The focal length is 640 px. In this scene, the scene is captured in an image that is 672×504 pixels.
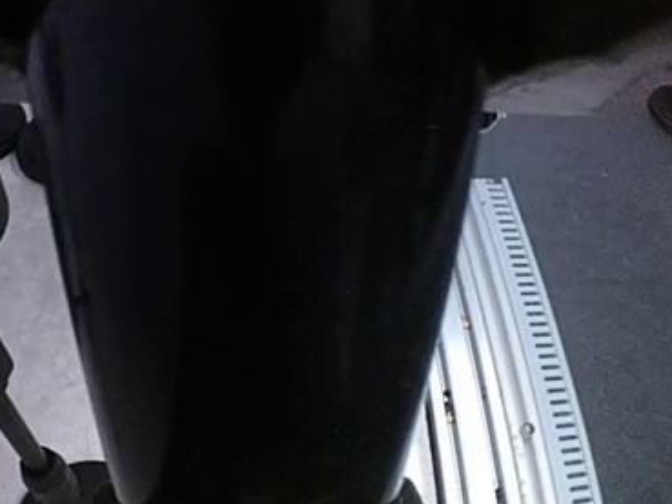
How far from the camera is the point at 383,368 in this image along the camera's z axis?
6.6 centimetres

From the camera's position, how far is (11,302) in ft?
1.623

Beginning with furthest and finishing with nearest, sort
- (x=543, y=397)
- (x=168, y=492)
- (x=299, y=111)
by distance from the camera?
1. (x=543, y=397)
2. (x=168, y=492)
3. (x=299, y=111)

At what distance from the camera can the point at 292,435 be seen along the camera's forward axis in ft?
0.212

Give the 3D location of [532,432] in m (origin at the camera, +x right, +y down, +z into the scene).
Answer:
(0.159, 0.144, 0.488)

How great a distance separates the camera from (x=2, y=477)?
1.319 feet

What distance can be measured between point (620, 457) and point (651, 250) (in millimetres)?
245

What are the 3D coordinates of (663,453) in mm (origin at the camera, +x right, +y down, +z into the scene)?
(280, 173, 482)

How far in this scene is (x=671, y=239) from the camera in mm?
642

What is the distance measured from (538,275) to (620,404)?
0.146m

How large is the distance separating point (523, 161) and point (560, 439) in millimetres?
324

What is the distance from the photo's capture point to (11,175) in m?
0.583

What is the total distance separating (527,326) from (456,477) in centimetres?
15.7

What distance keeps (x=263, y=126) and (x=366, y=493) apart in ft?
0.159

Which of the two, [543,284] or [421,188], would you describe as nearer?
[421,188]

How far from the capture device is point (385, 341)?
2.50 inches

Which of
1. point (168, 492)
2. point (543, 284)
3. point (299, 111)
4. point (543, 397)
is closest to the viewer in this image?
point (299, 111)

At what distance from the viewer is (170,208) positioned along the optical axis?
0.171 ft

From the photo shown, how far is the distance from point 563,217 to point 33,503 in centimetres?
54.9

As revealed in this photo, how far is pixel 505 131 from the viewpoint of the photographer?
719mm

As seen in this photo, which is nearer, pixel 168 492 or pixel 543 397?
pixel 168 492

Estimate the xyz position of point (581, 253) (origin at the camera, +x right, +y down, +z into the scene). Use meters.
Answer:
(0.246, 0.005, 0.614)
